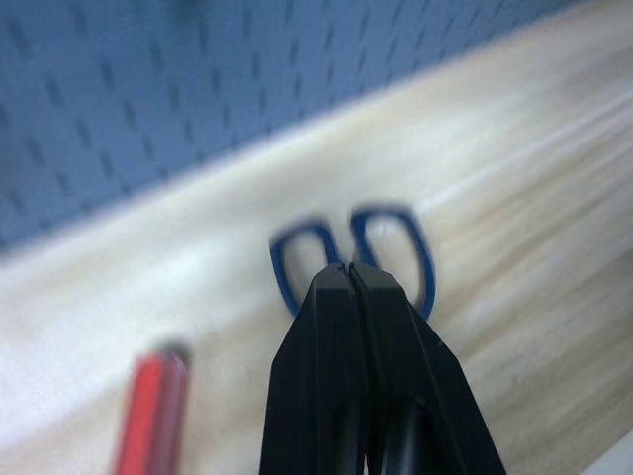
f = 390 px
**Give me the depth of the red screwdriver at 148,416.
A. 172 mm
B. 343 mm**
A.

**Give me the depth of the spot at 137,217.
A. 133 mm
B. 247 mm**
B.

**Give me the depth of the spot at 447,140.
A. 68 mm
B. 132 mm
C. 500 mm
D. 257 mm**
D.

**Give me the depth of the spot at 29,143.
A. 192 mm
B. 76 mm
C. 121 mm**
A.

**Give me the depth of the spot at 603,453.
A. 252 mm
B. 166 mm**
B.

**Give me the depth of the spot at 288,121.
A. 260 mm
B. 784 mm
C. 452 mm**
A.

